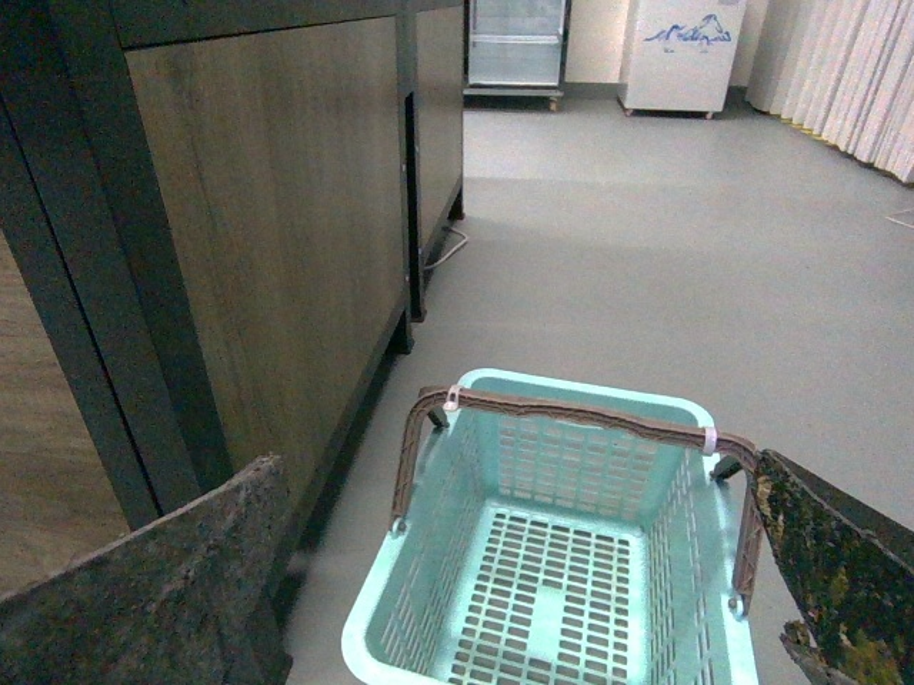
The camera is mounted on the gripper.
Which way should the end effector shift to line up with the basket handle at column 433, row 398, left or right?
left
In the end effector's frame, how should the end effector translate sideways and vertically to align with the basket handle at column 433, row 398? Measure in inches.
left by 1.1 inches / down by 7.8 inches
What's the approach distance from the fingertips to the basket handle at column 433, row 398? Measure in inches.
about 12.0 inches
